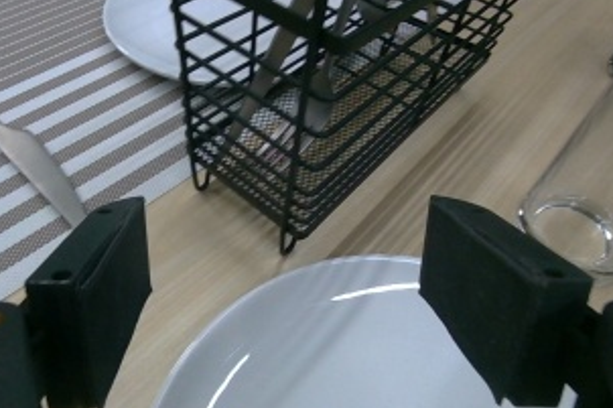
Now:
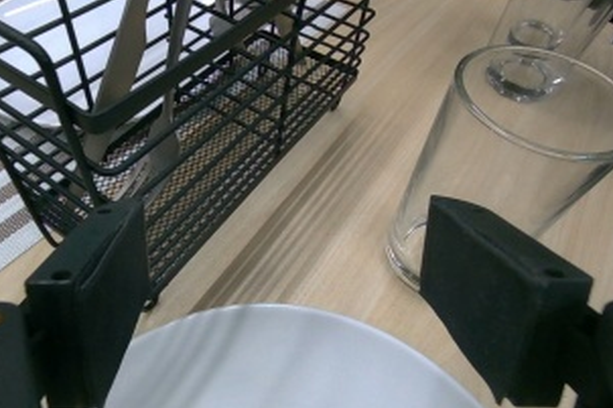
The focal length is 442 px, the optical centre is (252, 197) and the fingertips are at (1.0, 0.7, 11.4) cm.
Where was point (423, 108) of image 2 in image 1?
[549, 97]
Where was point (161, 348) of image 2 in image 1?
[299, 289]
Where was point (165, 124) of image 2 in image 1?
[325, 89]
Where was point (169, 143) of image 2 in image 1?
[327, 108]
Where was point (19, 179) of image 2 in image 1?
[190, 114]
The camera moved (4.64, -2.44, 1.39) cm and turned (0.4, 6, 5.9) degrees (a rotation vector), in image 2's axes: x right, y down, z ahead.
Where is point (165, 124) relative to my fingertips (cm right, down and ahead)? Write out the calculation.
Same point in image 1: (325, 89)
Lens distortion: small
Without the rotation = (325, 89) rotated by (-0.4, -6, -5.9) degrees = (267, 89)
Disparity in x = 267 - 165 = 102 px
Pixels from centre = 267 - 252 = 15 px
Depth = (focal length × move right - pixels from centre × move ahead) / disparity = (442 × 4.64 - 15 × 1.39) / 102 = (2050.88 - 20.85) / 102 = 2030.03 / 102 = 19.9 cm
Right of the camera = (x - centre x) × depth / focal length = (165 - 252) × 19.9 / 442 = -3.9 cm
Down from the camera = (y - centre y) × depth / focal length = (124 - 197) × 19.9 / 442 = -3.3 cm
From the fingertips = (right, down, depth) - fingertips = (-3.9, -3.3, 19.9) - (1.0, 0.7, 11.4) = (-4.9, -4.0, 8.5) cm
Would closing now pinch that exact spot? no
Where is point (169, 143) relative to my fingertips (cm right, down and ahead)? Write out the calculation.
Same point in image 1: (327, 108)
Lens distortion: small
Without the rotation = (327, 108) rotated by (-0.4, -6, -5.9) degrees = (271, 107)
Disparity in x = 271 - 169 = 102 px
Pixels from centre = 271 - 252 = 19 px
Depth = (focal length × move right - pixels from centre × move ahead) / disparity = (442 × 4.64 - 19 × 1.39) / 102 = (2050.88 - 26.41) / 102 = 2024.47 / 102 = 19.8 cm
Right of the camera = (x - centre x) × depth / focal length = (169 - 252) × 19.8 / 442 = -3.7 cm
Down from the camera = (y - centre y) × depth / focal length = (143 - 197) × 19.8 / 442 = -2.4 cm
From the fingertips = (right, down, depth) - fingertips = (-3.7, -2.4, 19.8) - (1.0, 0.7, 11.4) = (-4.7, -3.1, 8.4) cm
Would closing now pinch that exact spot? no
